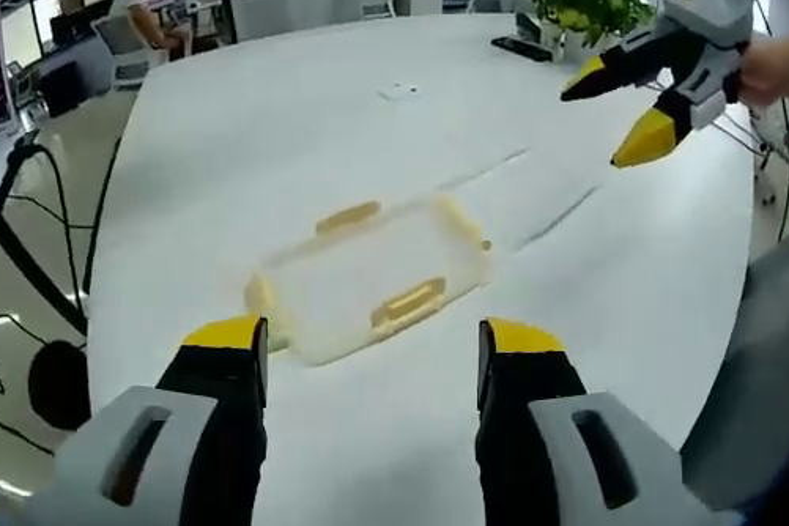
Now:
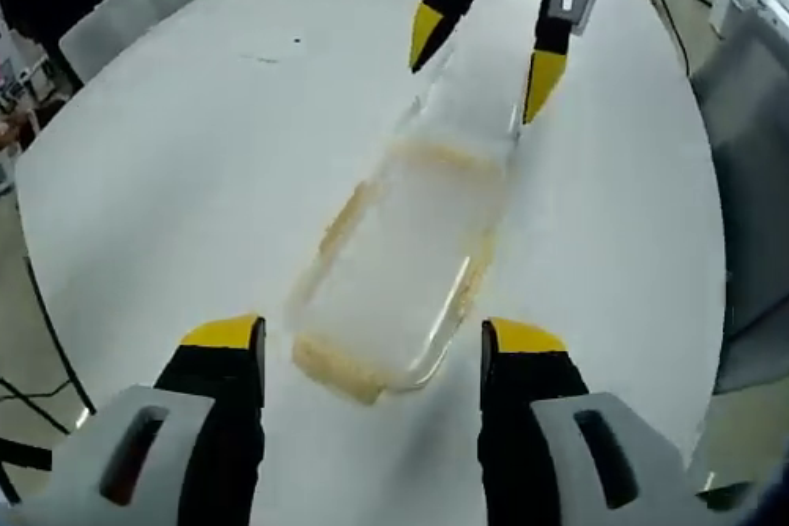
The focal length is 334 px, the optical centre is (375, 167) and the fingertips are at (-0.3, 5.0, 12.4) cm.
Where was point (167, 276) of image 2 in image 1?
[207, 200]
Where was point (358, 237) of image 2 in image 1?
[350, 240]
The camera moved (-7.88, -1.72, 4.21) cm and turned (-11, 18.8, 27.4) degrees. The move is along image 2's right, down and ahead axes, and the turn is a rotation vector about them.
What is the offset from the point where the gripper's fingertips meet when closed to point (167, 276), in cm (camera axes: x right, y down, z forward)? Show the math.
Match in image 1: (207, 200)
Lens distortion: too large to triangulate
Depth ~ 24.2 cm
Right of the camera ~ -18.3 cm
Down from the camera ~ 9.6 cm
From the fingertips = (right, down, depth) - fingertips = (-18.3, 9.6, 24.2) - (-0.3, 5.0, 12.4) = (-18.0, 4.6, 11.8) cm
Between the fingers? no
